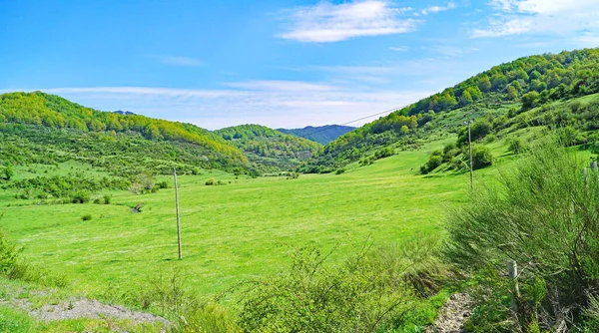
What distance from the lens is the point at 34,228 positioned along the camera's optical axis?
6556 centimetres

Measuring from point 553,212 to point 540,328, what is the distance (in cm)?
196

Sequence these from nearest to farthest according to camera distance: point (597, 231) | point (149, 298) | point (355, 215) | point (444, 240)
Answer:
1. point (597, 231)
2. point (444, 240)
3. point (149, 298)
4. point (355, 215)

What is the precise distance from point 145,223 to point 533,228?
67310mm

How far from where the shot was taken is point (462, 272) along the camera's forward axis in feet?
28.9

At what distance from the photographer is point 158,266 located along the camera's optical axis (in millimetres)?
36625

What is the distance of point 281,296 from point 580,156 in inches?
287

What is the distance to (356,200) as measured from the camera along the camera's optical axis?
63781 mm

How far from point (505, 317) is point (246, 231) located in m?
46.3

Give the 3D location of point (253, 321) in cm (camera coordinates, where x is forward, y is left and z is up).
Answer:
(873, 113, -378)

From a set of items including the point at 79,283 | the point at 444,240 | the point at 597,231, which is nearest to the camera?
the point at 597,231

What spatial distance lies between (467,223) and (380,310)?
3.03 metres

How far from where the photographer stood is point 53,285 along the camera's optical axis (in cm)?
2050

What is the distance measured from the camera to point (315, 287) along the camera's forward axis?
28.9 ft

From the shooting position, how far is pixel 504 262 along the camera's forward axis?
22.5ft

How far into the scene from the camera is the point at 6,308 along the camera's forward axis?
12.2 metres

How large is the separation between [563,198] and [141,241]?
5309 centimetres

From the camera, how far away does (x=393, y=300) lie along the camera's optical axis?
9.24m

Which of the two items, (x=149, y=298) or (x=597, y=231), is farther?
(x=149, y=298)

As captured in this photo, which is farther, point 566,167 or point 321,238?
point 321,238

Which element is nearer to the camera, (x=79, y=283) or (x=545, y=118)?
(x=545, y=118)

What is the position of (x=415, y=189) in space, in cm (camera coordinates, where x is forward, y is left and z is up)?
(6122, -1987, -401)

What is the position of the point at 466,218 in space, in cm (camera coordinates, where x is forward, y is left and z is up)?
(874, -408, -128)
